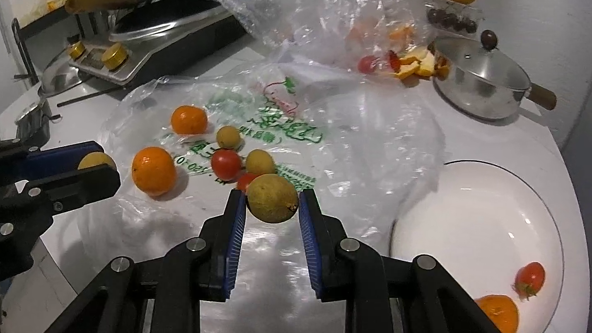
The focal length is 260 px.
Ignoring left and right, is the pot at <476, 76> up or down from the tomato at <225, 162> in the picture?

up

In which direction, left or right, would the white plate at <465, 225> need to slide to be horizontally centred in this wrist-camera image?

left

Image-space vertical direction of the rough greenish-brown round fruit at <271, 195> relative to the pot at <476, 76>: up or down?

down

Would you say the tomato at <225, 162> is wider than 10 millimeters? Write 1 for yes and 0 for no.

1

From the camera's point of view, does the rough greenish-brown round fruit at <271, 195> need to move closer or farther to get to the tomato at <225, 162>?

farther

